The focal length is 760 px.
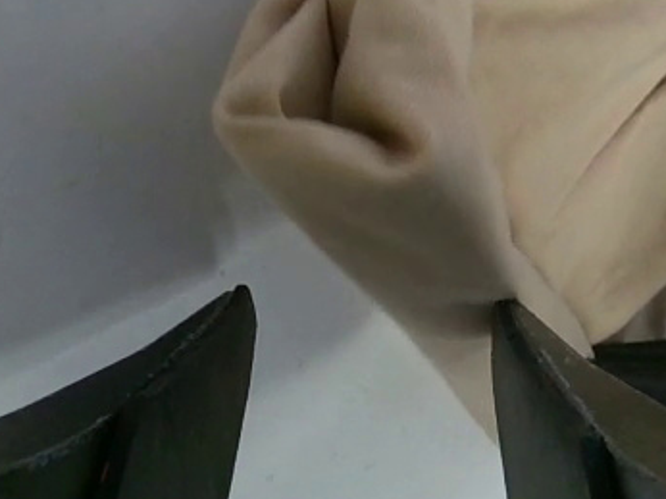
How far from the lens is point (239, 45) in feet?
0.46

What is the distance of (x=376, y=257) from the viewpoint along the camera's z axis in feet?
0.46

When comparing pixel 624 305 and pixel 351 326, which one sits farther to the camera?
pixel 624 305

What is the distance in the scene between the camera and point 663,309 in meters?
0.27

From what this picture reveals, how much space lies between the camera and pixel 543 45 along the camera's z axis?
17.9 centimetres

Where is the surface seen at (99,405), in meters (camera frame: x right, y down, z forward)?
(-0.027, 0.018, 0.092)

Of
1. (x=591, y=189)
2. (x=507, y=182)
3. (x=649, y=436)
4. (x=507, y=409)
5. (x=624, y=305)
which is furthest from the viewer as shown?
(x=624, y=305)

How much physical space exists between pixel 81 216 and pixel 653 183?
17.6cm

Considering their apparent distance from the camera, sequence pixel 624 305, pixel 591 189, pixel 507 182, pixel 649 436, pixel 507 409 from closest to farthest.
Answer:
pixel 649 436
pixel 507 409
pixel 507 182
pixel 591 189
pixel 624 305

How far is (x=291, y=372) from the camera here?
0.20 meters

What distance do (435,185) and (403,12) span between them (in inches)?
1.13

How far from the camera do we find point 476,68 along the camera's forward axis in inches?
6.78

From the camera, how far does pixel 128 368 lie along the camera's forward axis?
0.349 ft

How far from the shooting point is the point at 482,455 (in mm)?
271

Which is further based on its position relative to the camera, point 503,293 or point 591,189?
point 591,189

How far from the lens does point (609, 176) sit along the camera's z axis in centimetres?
22.1

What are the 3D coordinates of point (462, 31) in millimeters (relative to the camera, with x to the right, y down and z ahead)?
(23, -39, 132)

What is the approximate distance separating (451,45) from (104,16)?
58mm

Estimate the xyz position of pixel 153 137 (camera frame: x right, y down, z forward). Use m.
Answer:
(-0.033, -0.021, 0.143)

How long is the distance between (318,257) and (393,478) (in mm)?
99

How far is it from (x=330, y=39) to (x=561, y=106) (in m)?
0.09

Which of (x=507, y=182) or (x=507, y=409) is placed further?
(x=507, y=182)
